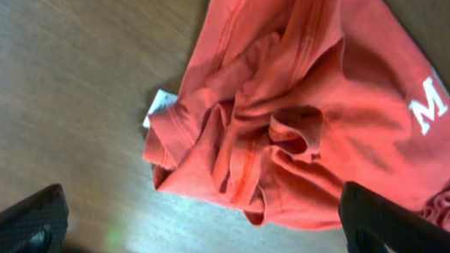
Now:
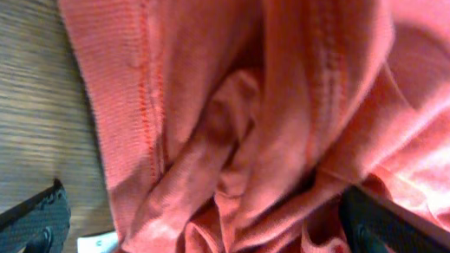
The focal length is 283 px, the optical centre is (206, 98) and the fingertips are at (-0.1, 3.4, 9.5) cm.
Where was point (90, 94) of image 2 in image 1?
[207, 15]
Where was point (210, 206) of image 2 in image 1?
[230, 101]
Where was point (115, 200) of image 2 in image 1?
[188, 75]
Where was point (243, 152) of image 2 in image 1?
[258, 72]
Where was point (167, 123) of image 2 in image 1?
[229, 46]
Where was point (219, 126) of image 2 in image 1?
[252, 57]
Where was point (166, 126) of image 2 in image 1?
[228, 47]
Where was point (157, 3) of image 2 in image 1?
out of view
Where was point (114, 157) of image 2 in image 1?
[199, 51]
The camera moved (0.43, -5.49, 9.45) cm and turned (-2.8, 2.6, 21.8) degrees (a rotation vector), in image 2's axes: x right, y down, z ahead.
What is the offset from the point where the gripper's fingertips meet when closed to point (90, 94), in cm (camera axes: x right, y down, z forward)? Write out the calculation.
Match in image 1: (207, 15)
Lens distortion: small
With the camera's turn undone = (207, 15) rotated by (2.8, -2.6, -21.8) degrees = (160, 8)
Shift in y = 8 - 94 = -86 px
Pixels from centre = 8 - 98 = -90 px
Depth = (focal length * move down - pixels from centre * move ahead) / shift = (283 * (-5.49) - (-90) * 9.45) / (-86) = (-1553.67 - (-850.5)) / (-86) = -703.17 / (-86) = 8.2 cm
Right of the camera = (x - centre x) * depth / focal length = (90 - 206) * 8.2 / 283 = -3.4 cm
Down from the camera = (y - centre y) * depth / focal length = (94 - 98) * 8.2 / 283 = -0.1 cm
Offset = (right, down, depth) - fingertips = (-3.4, -0.1, 8.2) - (-0.1, 3.4, 9.5) = (-3.3, -3.5, -1.3) cm
Between the fingers? no
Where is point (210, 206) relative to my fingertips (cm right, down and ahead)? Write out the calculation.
Match in image 1: (230, 101)
Lens distortion: small
With the camera's turn undone = (230, 101) rotated by (2.8, -2.6, -21.8) degrees = (214, 81)
Shift in y = 81 - 206 = -125 px
Pixels from centre = 81 - 98 = -17 px
Depth = (focal length * move down - pixels from centre * move ahead) / shift = (283 * (-5.49) - (-17) * 9.45) / (-125) = (-1553.67 - (-160.65)) / (-125) = -1393.02 / (-125) = 11.1 cm
Right of the camera = (x - centre x) * depth / focal length = (210 - 206) * 11.1 / 283 = 0.2 cm
Down from the camera = (y - centre y) * depth / focal length = (206 - 98) * 11.1 / 283 = 4.2 cm
Offset = (right, down, depth) - fingertips = (0.2, 4.2, 11.1) - (-0.1, 3.4, 9.5) = (0.3, 0.8, 1.6) cm
Between the fingers? maybe
